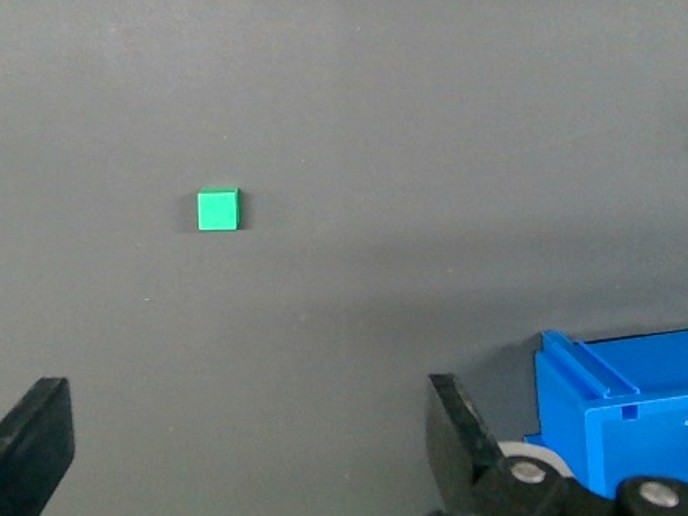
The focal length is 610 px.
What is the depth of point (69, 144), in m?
0.591
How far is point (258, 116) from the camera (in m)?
0.587
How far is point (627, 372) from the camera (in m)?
0.536
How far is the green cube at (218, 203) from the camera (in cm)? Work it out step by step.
Actual size ≈ 4.0 cm
Opposite edges: (218, 188), (218, 230)
Size in pixels = 230 - 188 = 42 px
Distance from the camera = focal length * actual size / size in pixels = 610 * 4.0 / 42 = 58.1 cm
